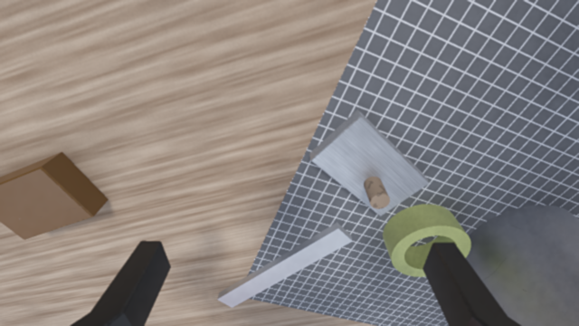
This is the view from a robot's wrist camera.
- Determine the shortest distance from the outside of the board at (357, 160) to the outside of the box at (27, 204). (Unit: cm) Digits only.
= 13.1
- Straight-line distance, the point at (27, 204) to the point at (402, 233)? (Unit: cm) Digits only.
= 21.8
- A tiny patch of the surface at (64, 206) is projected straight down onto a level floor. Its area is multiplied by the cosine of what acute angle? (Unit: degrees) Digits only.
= 0
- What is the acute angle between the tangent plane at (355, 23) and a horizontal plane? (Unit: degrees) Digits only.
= 0
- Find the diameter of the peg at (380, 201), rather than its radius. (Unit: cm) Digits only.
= 1.0
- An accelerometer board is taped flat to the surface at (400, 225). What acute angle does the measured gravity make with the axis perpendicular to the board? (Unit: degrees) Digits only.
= 90
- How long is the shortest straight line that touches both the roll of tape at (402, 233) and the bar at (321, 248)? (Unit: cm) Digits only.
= 2.2
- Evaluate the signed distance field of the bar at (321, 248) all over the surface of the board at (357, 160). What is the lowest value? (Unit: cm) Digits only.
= 2.6
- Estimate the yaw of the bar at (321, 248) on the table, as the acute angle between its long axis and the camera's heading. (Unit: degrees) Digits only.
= 48
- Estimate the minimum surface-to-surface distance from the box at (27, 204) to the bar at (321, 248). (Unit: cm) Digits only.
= 11.2
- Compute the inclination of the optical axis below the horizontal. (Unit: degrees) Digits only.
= 57
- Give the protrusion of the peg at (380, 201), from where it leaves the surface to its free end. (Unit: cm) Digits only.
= 1.5
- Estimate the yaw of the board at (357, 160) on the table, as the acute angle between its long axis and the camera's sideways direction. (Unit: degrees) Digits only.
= 42
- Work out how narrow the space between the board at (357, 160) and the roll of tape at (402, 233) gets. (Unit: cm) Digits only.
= 1.3
